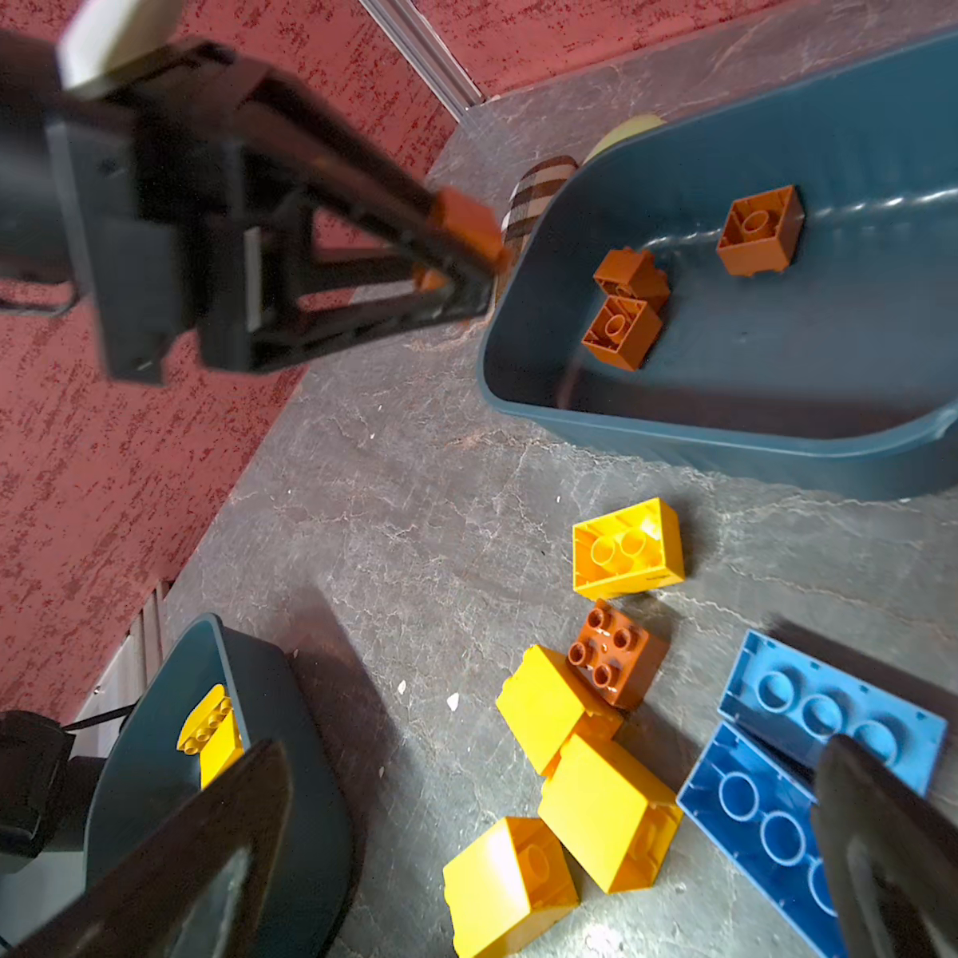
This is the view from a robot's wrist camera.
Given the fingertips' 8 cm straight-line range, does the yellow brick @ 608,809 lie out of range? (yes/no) yes
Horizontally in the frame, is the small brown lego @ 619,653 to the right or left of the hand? right
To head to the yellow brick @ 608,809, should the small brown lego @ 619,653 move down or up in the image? down
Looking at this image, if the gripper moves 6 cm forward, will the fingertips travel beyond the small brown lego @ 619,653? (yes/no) no
